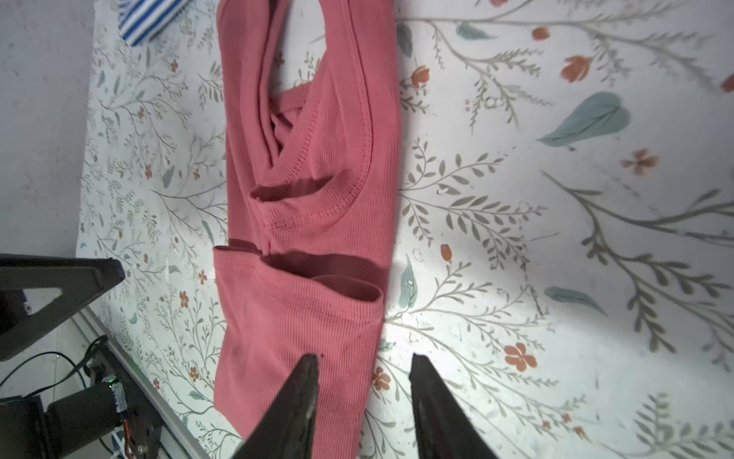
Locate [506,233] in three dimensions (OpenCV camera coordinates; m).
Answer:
(0.076, 0.005, 0.138)

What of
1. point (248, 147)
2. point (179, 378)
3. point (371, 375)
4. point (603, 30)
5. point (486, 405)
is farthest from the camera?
point (179, 378)

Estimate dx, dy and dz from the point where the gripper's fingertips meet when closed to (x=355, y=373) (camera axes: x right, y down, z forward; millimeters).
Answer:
(-5, 39, 69)

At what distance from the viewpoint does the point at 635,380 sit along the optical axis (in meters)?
0.114

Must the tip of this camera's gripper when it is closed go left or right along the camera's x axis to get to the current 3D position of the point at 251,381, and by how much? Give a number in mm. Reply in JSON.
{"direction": "left", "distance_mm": 81}

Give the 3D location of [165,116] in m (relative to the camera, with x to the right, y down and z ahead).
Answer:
(-0.238, -0.119, 0.306)

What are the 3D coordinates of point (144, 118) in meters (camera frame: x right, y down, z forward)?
(-0.285, -0.127, 0.331)

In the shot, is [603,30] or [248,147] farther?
[248,147]

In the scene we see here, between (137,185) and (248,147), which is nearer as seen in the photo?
(248,147)

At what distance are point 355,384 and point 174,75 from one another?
359 millimetres

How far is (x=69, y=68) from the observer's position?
0.443 metres

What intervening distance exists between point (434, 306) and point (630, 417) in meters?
0.094

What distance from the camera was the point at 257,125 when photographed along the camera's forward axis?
0.198 m

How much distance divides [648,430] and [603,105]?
0.137 m

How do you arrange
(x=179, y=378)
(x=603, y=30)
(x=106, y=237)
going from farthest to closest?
(x=106, y=237)
(x=179, y=378)
(x=603, y=30)

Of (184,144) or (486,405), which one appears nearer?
(486,405)

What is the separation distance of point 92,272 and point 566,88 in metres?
0.284

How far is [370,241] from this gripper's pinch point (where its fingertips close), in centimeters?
7.9

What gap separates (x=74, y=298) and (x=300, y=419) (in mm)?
175

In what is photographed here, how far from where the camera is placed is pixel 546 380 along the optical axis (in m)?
0.130

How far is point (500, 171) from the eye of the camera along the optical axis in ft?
0.455

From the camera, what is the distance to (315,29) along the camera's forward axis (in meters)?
0.197

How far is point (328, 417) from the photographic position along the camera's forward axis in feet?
0.534

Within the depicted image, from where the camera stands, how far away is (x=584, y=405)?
123mm

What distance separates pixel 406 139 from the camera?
16.4cm

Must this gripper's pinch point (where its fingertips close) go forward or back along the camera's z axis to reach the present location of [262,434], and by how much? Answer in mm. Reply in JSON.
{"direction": "back", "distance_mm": 35}

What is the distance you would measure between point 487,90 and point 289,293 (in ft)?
0.529
